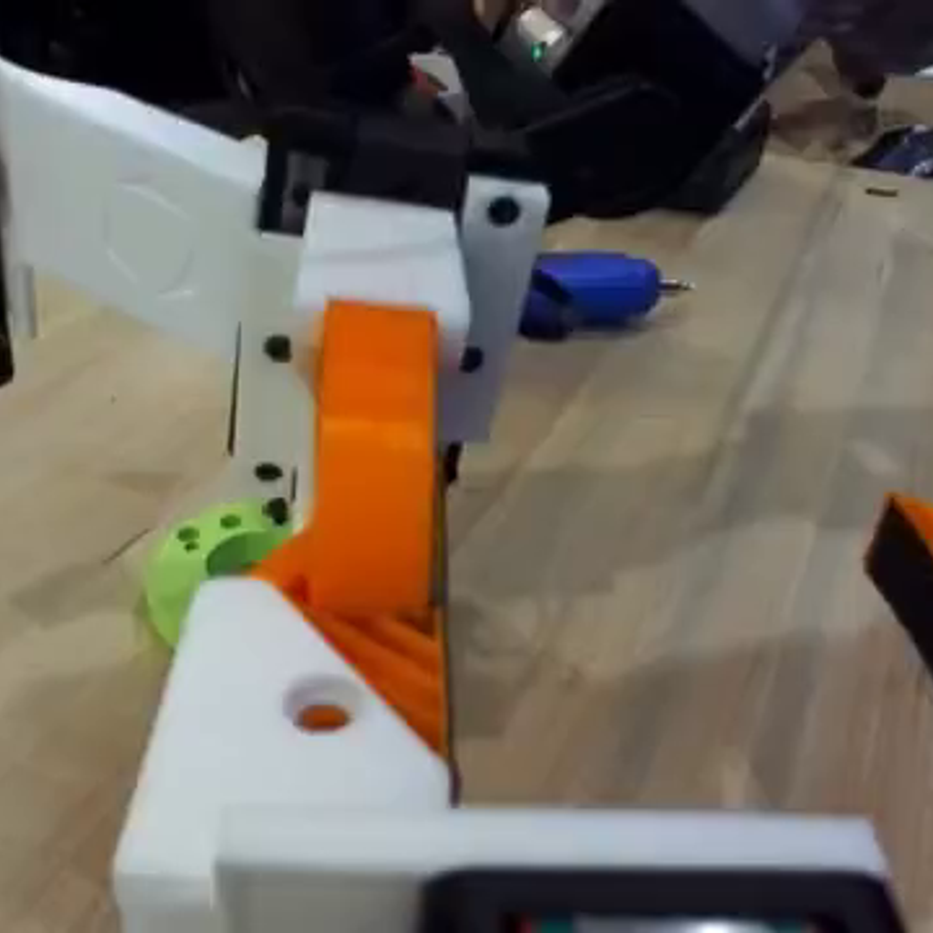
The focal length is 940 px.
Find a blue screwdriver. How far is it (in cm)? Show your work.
Pixel: (594, 288)
Endpoints: (606, 252), (606, 327)
Size in the image = 327 − 252 = 75 px
Actual size ≈ 4.7 cm
Distance from the camera = focal length × actual size ÷ size in the image = 940 × 4.7 ÷ 75 = 58.9 cm
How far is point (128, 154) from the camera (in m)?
0.252
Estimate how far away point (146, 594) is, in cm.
38.7
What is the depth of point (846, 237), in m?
0.752
